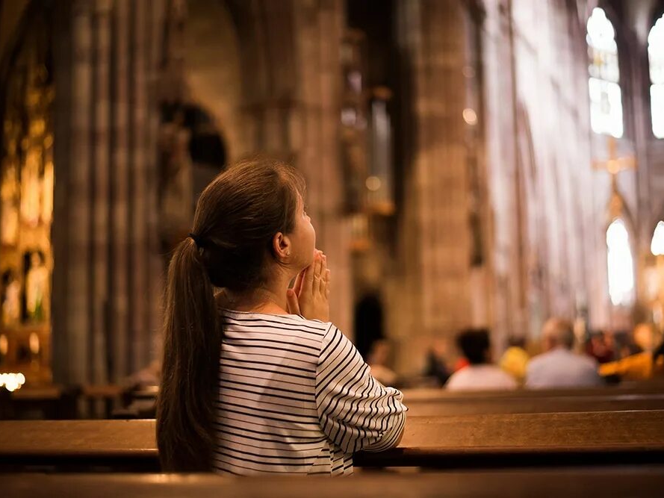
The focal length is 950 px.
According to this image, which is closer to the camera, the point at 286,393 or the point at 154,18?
the point at 286,393

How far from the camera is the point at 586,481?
0.89 meters

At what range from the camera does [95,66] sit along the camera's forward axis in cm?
961

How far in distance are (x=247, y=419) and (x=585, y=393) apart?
3.02m

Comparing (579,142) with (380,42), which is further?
(579,142)

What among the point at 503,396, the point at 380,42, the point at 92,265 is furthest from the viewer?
the point at 380,42

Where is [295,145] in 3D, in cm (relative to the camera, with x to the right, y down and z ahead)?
(-50, -142, 1303)

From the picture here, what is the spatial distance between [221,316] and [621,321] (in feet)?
105

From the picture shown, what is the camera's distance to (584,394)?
460 centimetres

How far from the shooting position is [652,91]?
35546 mm

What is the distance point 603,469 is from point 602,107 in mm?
35607

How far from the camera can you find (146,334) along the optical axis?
31.3 feet

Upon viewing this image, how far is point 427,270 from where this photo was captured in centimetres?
1674

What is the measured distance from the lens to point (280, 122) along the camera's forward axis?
13199 mm

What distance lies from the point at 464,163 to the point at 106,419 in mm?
15130

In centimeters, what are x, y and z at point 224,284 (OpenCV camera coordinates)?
(-24, 8, 214)

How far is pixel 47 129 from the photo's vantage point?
12682mm

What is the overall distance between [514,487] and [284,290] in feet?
4.35

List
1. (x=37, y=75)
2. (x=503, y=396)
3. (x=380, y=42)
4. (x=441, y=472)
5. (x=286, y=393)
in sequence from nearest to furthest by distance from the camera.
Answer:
(x=441, y=472), (x=286, y=393), (x=503, y=396), (x=37, y=75), (x=380, y=42)

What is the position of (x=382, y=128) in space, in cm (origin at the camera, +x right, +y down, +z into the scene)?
(86, -205, 1604)

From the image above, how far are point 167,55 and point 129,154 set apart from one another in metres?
1.28

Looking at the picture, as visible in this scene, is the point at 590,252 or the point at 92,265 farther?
the point at 590,252

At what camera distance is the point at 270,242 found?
83.3 inches
